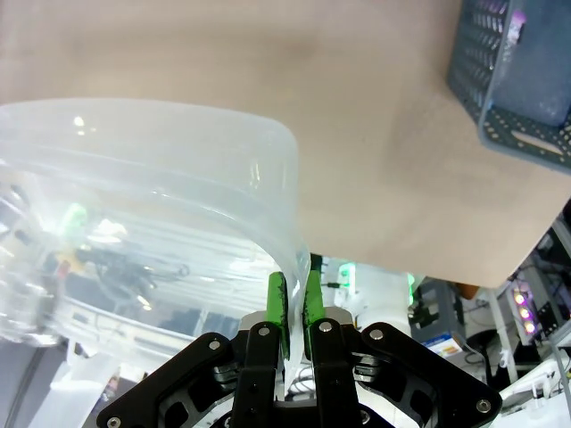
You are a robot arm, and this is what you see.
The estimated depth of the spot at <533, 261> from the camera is 132 cm.
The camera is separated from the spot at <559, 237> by 115 cm.
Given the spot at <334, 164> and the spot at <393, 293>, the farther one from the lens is the spot at <393, 293>.
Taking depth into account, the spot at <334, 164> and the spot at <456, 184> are 18 cm apart.
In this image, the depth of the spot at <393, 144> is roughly 38 cm.
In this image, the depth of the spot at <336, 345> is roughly 10 cm.
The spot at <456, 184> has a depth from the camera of 40 cm.
